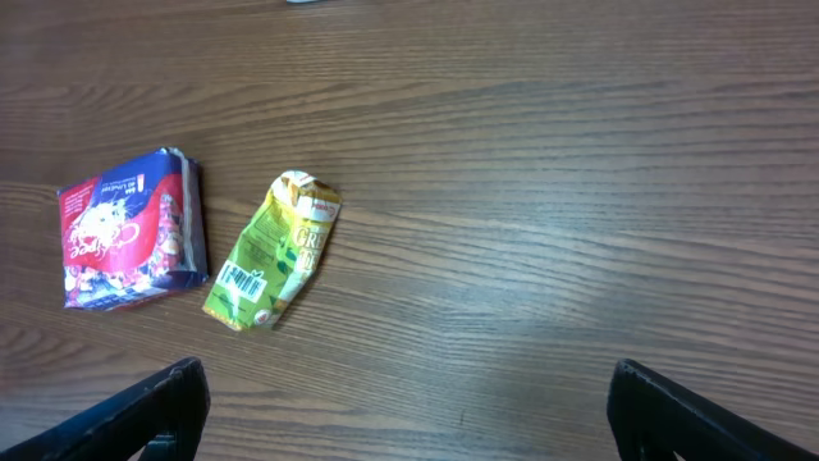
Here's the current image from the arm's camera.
<question>How far ahead along the tool axis is the pale green packet @ (271, 263) from the TCP? Use a full sentence.</question>
<answer>Along where the gripper points, the separation between its tips and the pale green packet @ (271, 263) is 22.1 centimeters.</answer>
<question>I need to center on the pale green packet @ (271, 263). Shift left or right? Use a full sentence.</question>
<answer>To center on the pale green packet @ (271, 263), the arm must translate left.</answer>
